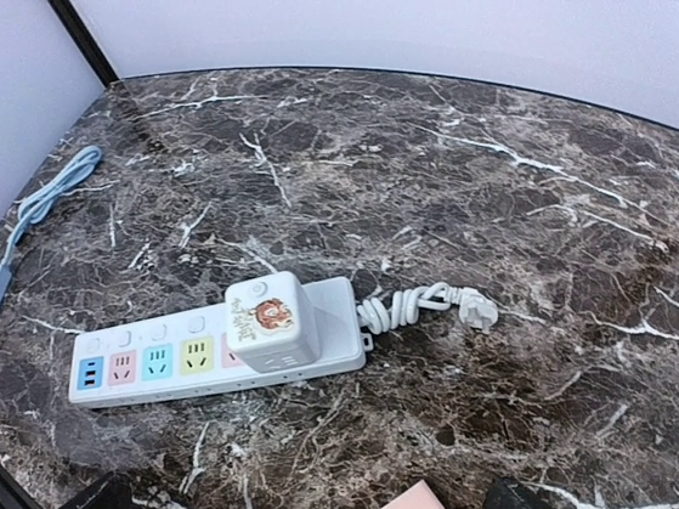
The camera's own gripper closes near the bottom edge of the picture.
[request] Determine the left-right offset of the white cube adapter at x=272, y=318 from the fingertips.
[reply] 0.026 m to the left
[request] I need the approach-axis distance from the fingertips to the white cube adapter at x=272, y=318.
[reply] 0.192 m
